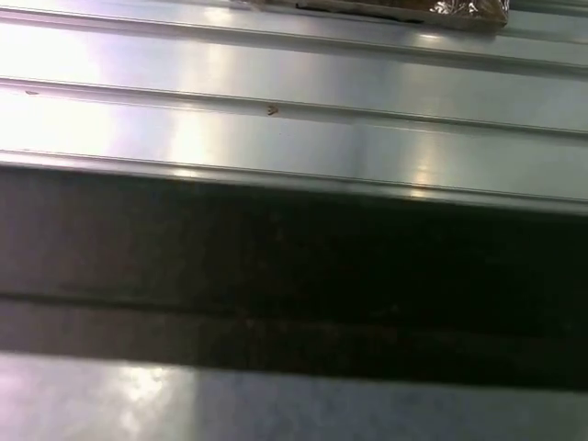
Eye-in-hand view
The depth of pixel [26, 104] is 19.4 cm.
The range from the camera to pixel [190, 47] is 20.4 cm.
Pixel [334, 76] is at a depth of 20.6 cm.
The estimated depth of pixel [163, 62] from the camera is 20.2 cm.
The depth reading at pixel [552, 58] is 21.0 cm.
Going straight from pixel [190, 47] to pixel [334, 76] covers 8.3 cm.
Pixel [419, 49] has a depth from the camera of 20.7 cm.
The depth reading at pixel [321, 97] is 20.5 cm.
